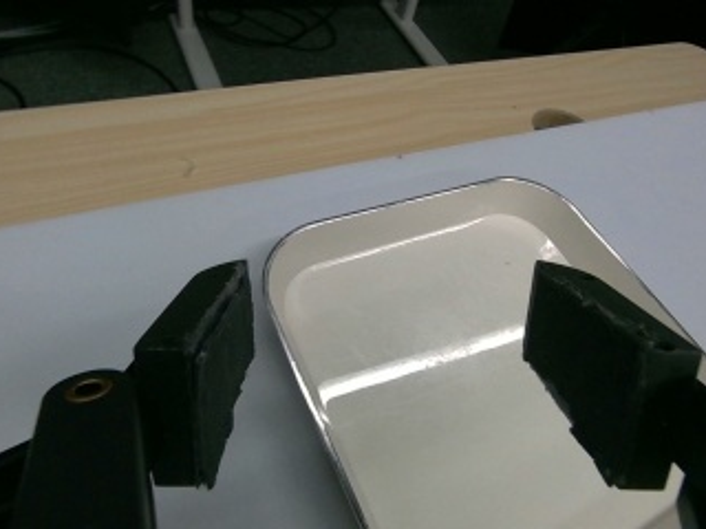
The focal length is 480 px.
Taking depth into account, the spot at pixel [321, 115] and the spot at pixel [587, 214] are 16 cm apart.
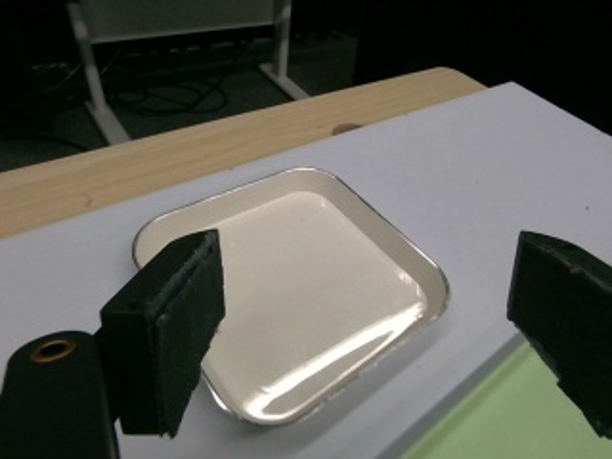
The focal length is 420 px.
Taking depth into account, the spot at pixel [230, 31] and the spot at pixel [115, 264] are 198 cm apart.
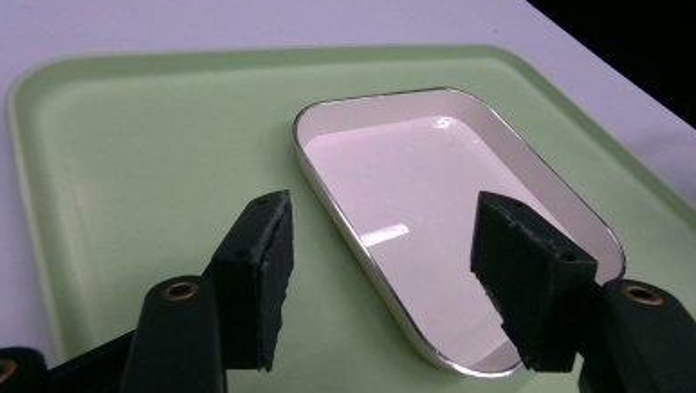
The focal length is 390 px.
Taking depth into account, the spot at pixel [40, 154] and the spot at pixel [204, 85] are 9 cm apart.
